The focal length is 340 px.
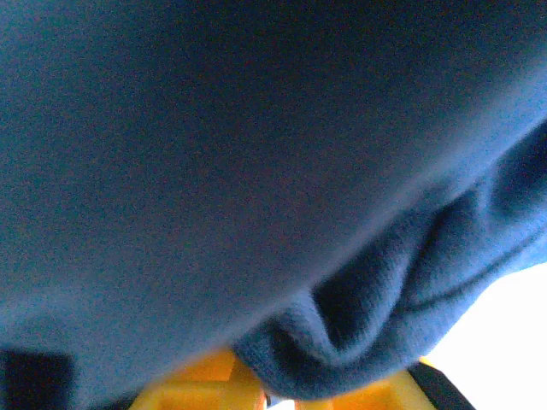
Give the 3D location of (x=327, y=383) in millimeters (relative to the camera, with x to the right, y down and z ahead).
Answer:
(9, 30, 57)

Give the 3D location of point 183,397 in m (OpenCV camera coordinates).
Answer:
(-0.016, 0.035, 0.060)

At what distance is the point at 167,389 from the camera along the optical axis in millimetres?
58

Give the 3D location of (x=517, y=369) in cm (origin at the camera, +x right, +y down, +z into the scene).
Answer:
(12.8, 8.6, 17.4)

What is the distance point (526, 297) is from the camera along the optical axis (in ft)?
0.607

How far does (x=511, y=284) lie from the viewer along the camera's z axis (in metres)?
0.183

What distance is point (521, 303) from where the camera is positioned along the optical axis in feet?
0.602

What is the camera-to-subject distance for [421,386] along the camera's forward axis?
0.185 ft

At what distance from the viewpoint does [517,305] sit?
18.2cm

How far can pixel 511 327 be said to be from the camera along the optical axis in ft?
0.584

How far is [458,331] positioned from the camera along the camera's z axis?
16.5 cm

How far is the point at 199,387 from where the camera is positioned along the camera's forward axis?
5.9 centimetres
